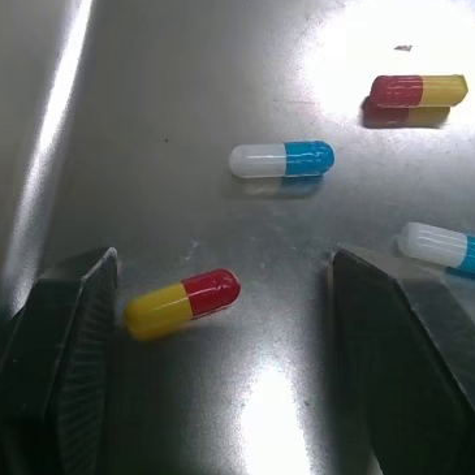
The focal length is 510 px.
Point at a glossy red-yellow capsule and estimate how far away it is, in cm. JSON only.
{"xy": [160, 312], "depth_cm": 9.4}
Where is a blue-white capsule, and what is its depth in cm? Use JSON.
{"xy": [470, 254], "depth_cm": 9.8}
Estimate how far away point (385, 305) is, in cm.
8.6
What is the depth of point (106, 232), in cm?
10.4
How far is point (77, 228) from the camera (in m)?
0.105
